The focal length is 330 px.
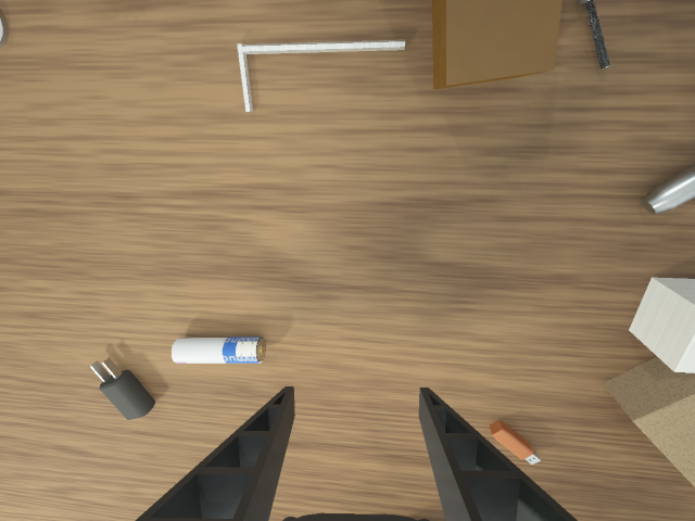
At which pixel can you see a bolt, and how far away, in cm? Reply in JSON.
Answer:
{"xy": [596, 33], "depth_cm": 14.6}

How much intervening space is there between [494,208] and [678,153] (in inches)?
3.54

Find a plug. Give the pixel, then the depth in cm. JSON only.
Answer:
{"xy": [514, 442], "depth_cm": 25.0}

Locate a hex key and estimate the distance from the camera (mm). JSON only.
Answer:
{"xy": [305, 49], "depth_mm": 161}

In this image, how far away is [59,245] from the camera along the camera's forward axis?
9.03 inches

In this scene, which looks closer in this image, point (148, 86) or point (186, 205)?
point (148, 86)

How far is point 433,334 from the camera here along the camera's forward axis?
229 millimetres

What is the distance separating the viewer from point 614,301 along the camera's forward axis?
205mm

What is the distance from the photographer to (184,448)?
31.4 centimetres

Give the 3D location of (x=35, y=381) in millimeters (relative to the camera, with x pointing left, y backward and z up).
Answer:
(279, -294, -108)

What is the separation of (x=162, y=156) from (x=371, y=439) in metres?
0.265

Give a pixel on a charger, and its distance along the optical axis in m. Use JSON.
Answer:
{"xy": [124, 390], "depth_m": 0.263}

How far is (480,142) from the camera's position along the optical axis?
0.174 m

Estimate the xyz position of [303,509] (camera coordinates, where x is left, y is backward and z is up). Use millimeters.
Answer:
(45, -337, -255)

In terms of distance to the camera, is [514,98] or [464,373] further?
[464,373]

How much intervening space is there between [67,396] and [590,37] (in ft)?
1.489

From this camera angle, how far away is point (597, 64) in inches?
6.09

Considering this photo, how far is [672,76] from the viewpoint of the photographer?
154mm

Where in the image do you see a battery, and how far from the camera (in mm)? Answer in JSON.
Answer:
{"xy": [218, 350], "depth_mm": 234}

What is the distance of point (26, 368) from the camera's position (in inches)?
11.32

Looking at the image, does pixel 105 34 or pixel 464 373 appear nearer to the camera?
pixel 105 34

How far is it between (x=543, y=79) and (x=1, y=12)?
27.7 cm
